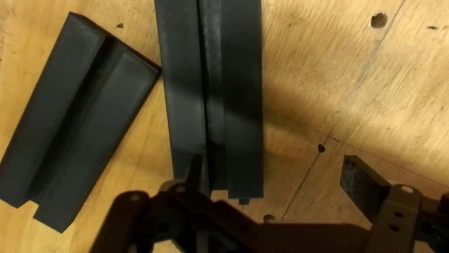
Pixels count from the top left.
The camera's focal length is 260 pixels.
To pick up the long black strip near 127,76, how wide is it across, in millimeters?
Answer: 36 millimeters
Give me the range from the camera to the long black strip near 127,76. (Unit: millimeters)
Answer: 170 millimeters
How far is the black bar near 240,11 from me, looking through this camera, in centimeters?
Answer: 15.4 centimeters
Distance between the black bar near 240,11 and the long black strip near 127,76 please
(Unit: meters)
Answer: 0.084 meters
